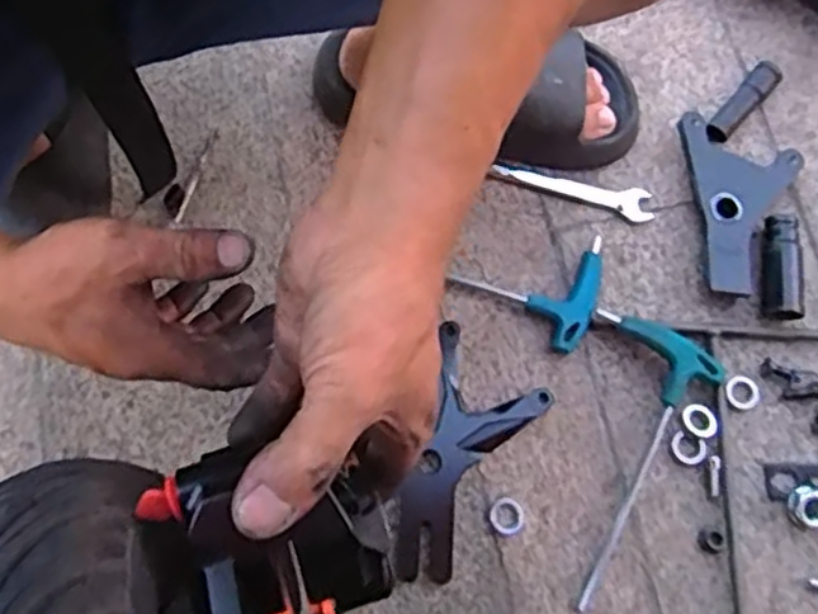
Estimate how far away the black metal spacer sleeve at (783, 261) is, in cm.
66.4
